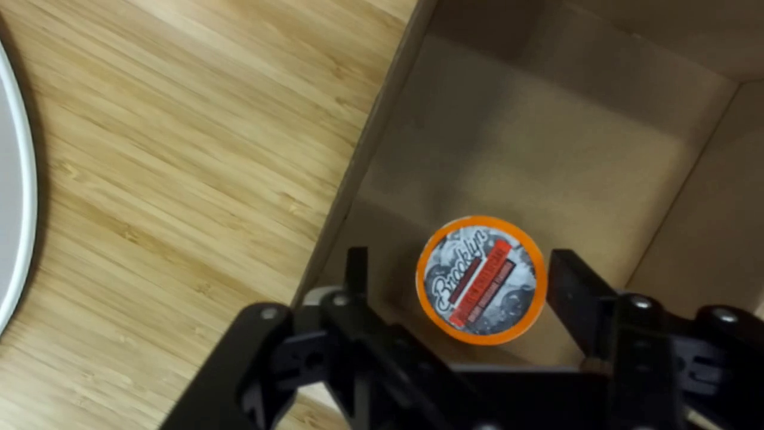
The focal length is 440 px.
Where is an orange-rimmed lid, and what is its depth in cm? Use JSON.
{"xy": [481, 270], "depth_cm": 16.7}
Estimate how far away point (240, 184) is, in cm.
22.0
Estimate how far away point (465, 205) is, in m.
0.217
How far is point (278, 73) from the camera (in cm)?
21.1
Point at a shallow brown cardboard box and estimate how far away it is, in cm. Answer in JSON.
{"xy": [561, 124], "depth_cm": 20.9}
